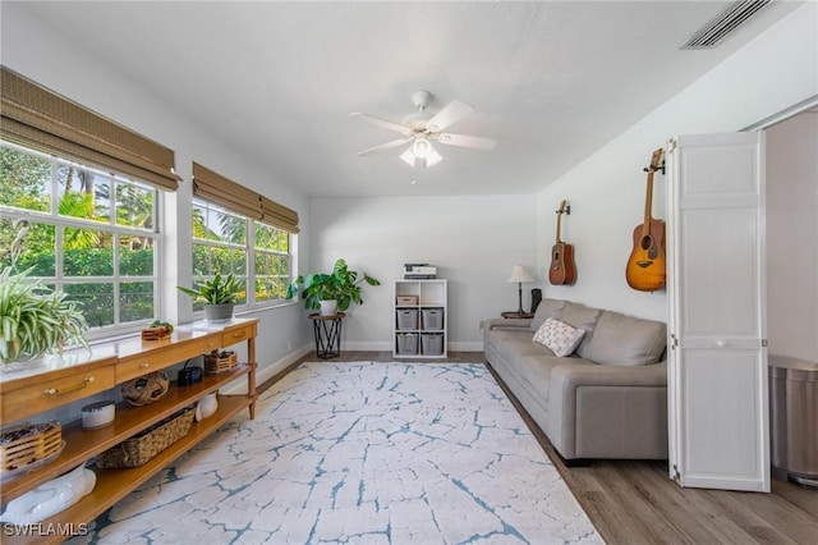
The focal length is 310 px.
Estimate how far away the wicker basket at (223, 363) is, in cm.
248.8
